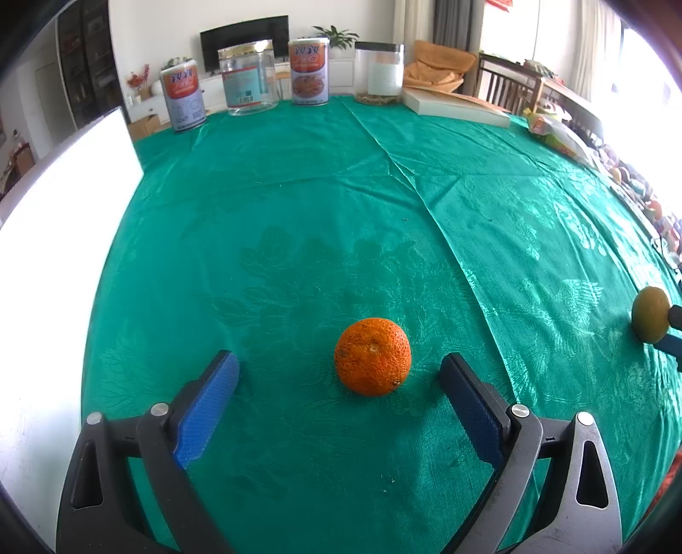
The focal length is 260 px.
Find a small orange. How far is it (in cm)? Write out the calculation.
Pixel: (373, 356)
Edge pixels: (335, 364), (410, 349)
Size in pixels = √((410 − 335)² + (364 − 349)²) = 76 px
True size ≈ 3.1 cm
Distance from the camera = focal length × true size / size in pixels = 260 × 3.1 / 76 = 10.6 cm
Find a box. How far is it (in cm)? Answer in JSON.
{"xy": [143, 128], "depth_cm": 162.9}
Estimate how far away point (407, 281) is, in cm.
14.5
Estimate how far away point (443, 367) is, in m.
0.107
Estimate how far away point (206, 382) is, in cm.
8.4
